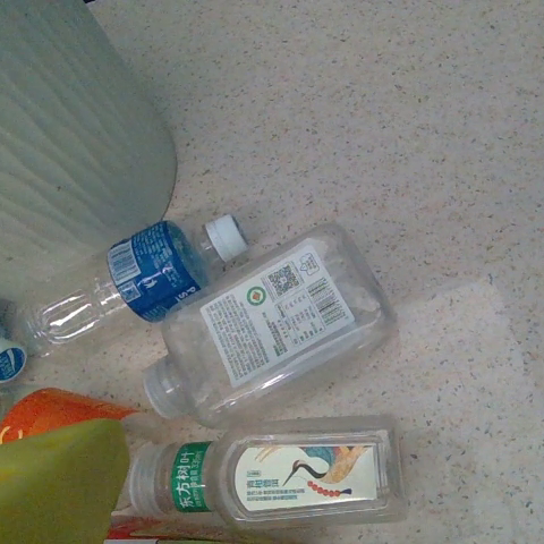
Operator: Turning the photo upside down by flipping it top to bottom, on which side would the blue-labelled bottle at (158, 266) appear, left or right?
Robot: left
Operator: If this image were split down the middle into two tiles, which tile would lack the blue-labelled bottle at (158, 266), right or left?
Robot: right
